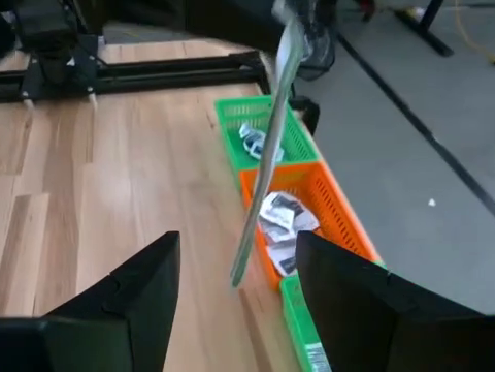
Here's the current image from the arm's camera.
1. Can you tell me whether moving the gripper 0.8 meters forward would bring its fingertips beyond the orange basket @ (304, 180)? (yes/no)
yes
2. In this gripper-camera shot, is the green basket @ (248, 110) positioned more than 0.8 meters from the fingertips, measured point to point? (yes/no)
no
3. In the camera image, which side of the orange basket @ (304, 180) is the hand on: right or left?
left
